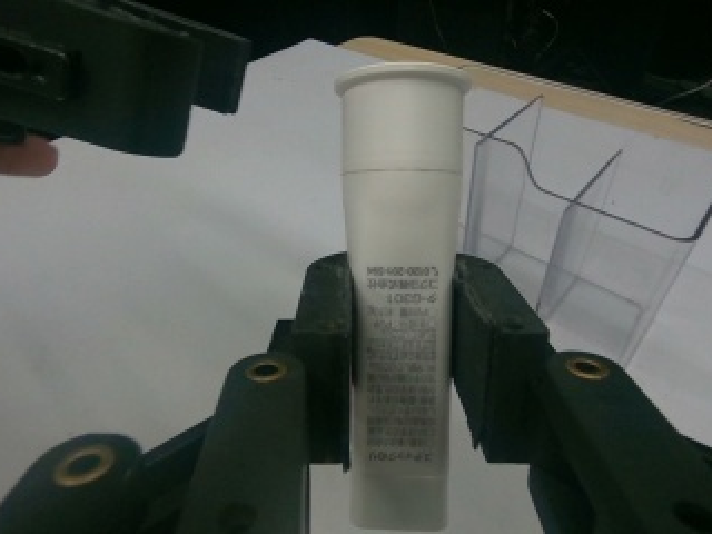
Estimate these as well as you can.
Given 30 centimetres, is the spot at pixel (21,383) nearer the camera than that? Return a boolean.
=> true
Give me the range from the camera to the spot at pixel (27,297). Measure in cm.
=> 28 centimetres
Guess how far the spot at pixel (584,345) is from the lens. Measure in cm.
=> 22 centimetres
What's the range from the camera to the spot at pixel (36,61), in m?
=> 0.07 metres
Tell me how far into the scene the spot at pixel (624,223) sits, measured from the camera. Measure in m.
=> 0.17 metres
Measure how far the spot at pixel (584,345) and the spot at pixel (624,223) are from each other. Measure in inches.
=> 3 inches
